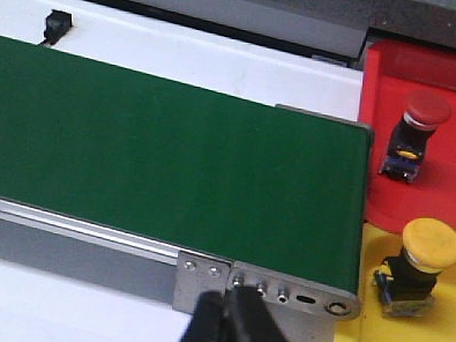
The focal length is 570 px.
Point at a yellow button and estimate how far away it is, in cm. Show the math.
Location: (432, 244)
Opposite edges: (432, 218), (432, 272)
Apparent size = 272 − 218 = 54 px
True size ≈ 3.6 cm
Distance = focal length × true size / apparent size = 570 × 3.6 / 54 = 38.0 cm
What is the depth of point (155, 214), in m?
0.36
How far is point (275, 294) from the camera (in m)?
0.35
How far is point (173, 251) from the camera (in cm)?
34.8
